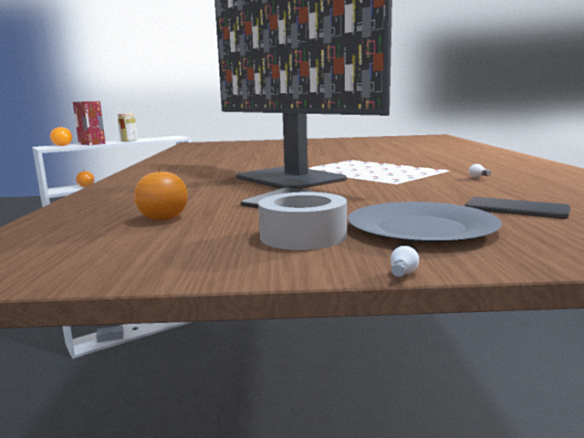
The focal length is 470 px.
please estimate depth for the bulb at <403, 261>
a) 47.0cm
b) 27.7cm

a)

please estimate depth for the plate at <424, 221>
a) 67.2cm
b) 38.0cm

a)

please estimate depth for the monitor at <303, 69>
a) 95.2cm
b) 376.6cm
c) 189.3cm
d) 749.0cm

a)

please estimate depth for pixel <314, 254>
a) 33.5cm
b) 56.1cm

b)

please estimate depth for pixel <232, 324>
a) 128.9cm
b) 221.5cm
c) 75.0cm
d) 380.5cm

b)

